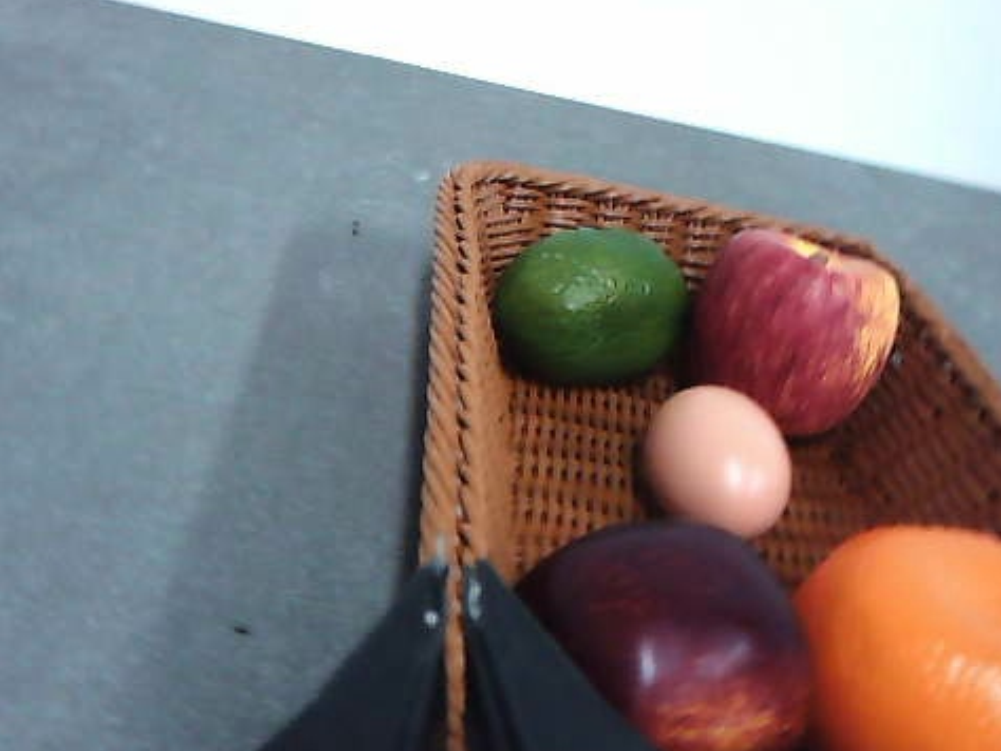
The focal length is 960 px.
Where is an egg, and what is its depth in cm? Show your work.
Location: (716, 458)
Endpoints: (646, 435), (791, 480)
Apparent span = √((791 − 646)² + (480 − 435)²) = 152 px
Real span ≈ 4.6 cm
Distance = focal length × real span ÷ apparent span = 960 × 4.6 ÷ 152 = 29.1 cm
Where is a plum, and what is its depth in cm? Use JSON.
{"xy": [683, 644], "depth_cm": 19.3}
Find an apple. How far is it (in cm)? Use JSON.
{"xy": [792, 330], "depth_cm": 32.9}
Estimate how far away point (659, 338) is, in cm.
35.2
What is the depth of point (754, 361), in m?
0.337
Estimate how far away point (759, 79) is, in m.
0.712
